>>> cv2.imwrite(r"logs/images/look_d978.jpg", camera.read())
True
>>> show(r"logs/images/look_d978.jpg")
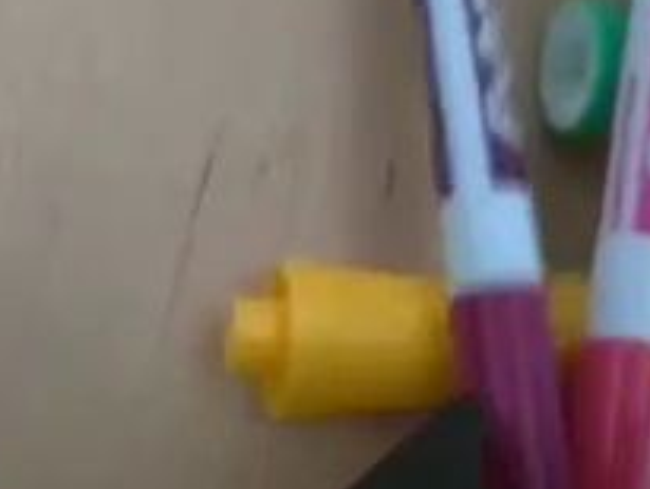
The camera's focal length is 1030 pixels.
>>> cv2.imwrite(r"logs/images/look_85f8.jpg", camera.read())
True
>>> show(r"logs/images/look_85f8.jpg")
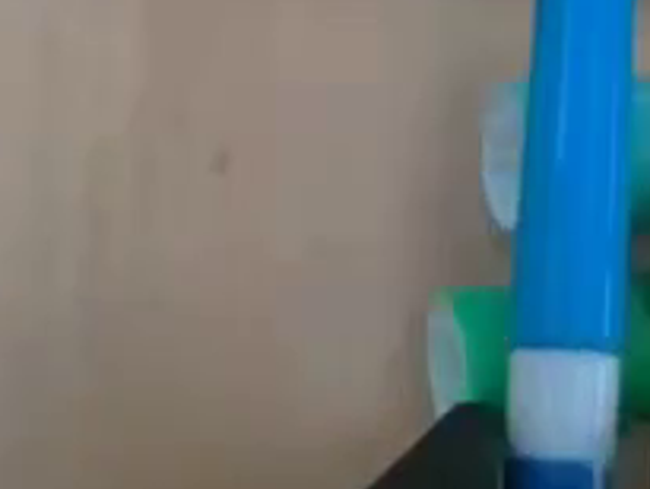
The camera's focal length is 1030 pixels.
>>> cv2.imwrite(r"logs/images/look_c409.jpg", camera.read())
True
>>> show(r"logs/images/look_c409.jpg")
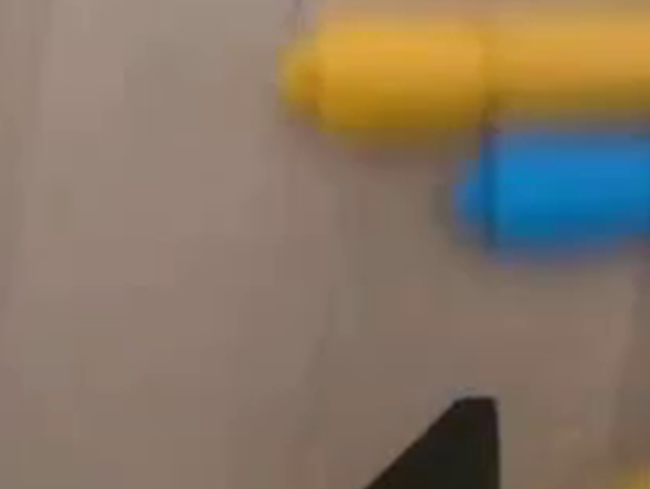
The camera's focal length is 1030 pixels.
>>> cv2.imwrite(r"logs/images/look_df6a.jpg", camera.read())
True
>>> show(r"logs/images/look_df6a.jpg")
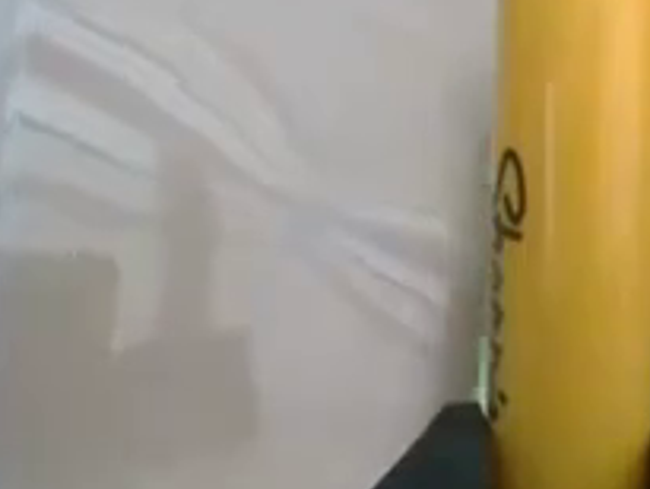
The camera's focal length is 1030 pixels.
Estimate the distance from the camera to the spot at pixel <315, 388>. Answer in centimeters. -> 22.4 cm
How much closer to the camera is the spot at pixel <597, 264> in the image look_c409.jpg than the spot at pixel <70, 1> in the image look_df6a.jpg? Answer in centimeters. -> 6.0 cm
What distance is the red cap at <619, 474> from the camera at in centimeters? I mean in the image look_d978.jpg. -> 11.1 cm
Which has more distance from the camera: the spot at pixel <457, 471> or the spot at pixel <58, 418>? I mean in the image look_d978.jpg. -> the spot at pixel <58, 418>
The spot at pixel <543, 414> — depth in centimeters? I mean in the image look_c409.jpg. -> 15.3 cm
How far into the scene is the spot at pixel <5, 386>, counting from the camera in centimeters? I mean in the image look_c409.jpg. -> 15.3 cm
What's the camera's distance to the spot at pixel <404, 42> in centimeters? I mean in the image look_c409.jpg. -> 14.5 cm
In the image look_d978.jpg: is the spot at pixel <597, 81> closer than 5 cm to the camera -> no
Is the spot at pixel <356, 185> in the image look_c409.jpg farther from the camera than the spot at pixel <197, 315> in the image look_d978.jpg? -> yes
